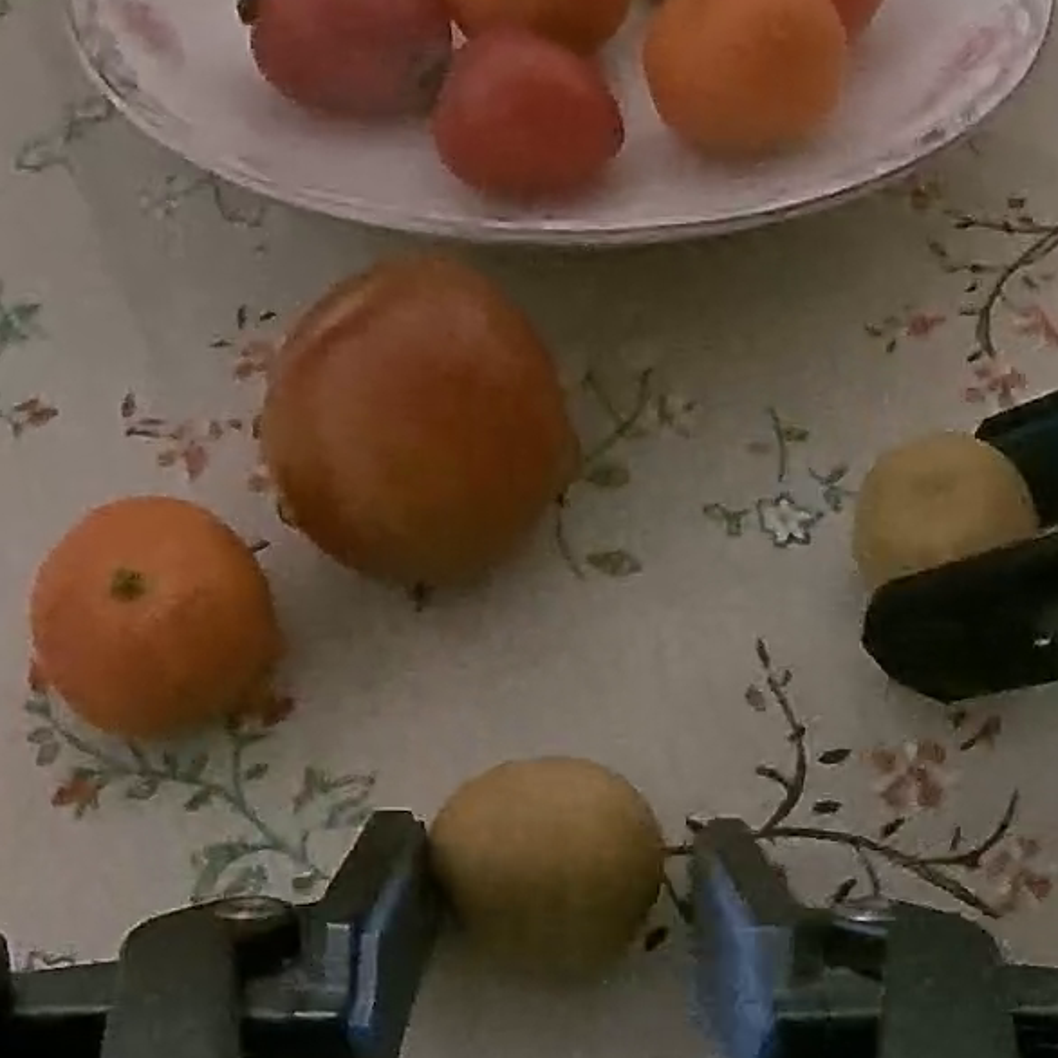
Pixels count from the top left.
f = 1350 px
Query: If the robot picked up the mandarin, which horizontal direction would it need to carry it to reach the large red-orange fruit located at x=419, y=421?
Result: right
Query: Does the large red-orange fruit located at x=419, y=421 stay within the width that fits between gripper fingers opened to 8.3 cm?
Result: yes
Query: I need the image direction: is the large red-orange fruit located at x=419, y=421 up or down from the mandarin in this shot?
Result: up
